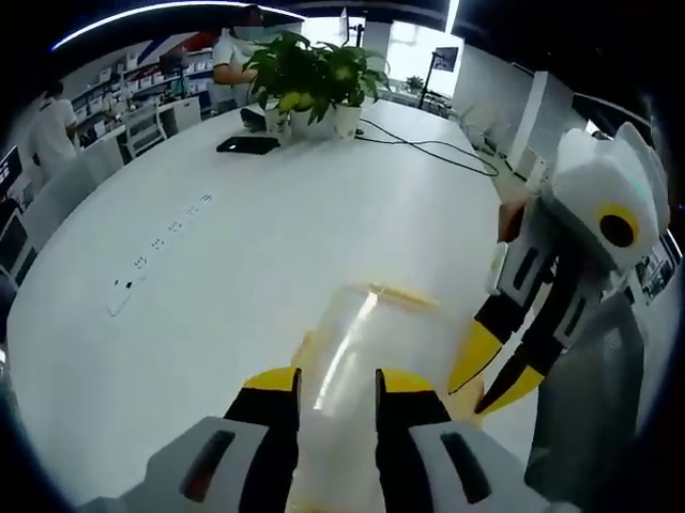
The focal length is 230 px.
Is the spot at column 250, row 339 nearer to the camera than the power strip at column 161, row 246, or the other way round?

The spot at column 250, row 339.

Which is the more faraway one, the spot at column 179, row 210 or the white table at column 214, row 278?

The spot at column 179, row 210.

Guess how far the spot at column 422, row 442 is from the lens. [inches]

Approximately 2 in.

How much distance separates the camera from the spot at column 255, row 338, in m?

Approximately 0.21 m.

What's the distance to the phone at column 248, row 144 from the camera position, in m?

Approximately 0.49 m.

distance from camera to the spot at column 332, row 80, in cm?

Approximately 41 cm.

